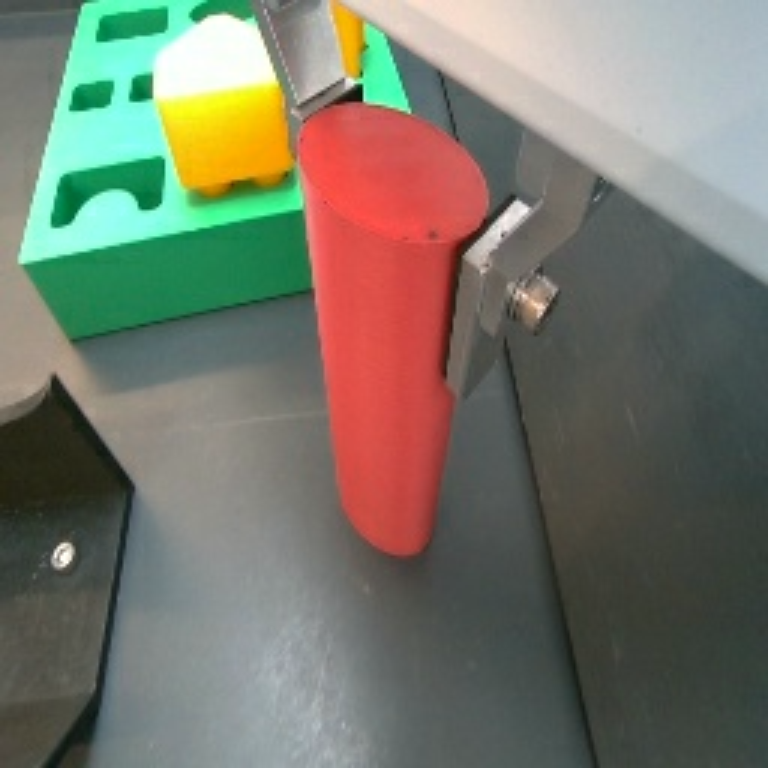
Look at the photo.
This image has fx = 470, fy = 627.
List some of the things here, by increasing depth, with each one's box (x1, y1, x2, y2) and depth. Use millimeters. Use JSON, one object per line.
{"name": "yellow toy block", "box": [153, 15, 294, 195], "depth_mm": 225}
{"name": "black plastic bracket", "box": [0, 378, 132, 768], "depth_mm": 229}
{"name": "green shape sorter block", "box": [18, 0, 408, 339], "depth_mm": 251}
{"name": "yellow toy block", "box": [330, 0, 366, 78], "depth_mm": 303}

